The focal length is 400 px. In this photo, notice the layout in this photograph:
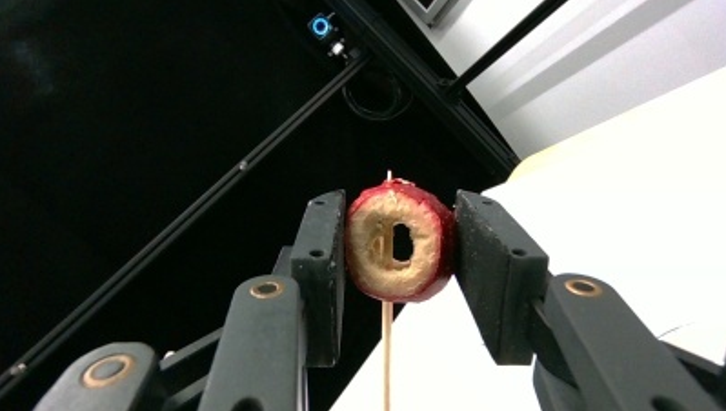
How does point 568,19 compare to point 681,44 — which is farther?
point 568,19

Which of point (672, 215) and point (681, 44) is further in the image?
point (681, 44)

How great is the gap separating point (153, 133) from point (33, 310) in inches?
21.80

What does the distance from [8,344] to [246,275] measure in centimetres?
58.1

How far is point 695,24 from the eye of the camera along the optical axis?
1144 mm

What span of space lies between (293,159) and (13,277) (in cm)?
80.6

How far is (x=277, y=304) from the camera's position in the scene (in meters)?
0.065

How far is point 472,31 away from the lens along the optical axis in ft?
5.046

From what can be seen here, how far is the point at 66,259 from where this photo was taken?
105.6cm

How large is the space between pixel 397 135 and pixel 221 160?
0.652 metres

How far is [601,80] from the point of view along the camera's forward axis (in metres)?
1.386

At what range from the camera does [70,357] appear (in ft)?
3.304

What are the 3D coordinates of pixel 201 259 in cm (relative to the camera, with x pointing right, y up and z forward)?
(-47.8, -15.8, 117.3)

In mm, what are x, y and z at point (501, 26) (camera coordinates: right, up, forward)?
(516, 670, 1455)

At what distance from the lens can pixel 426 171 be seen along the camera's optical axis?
1.537m

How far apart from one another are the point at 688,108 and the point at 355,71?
1228mm

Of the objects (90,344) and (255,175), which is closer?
(90,344)

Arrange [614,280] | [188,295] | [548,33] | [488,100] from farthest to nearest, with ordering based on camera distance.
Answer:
[488,100], [548,33], [188,295], [614,280]

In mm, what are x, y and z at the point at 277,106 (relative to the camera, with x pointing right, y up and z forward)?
(-292, 340, 1352)

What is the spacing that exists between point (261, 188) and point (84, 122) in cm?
52.1

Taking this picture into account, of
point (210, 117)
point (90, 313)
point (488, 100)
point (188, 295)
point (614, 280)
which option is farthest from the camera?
point (488, 100)

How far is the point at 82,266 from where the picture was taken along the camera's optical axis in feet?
3.503

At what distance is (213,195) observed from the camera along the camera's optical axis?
1.194 meters
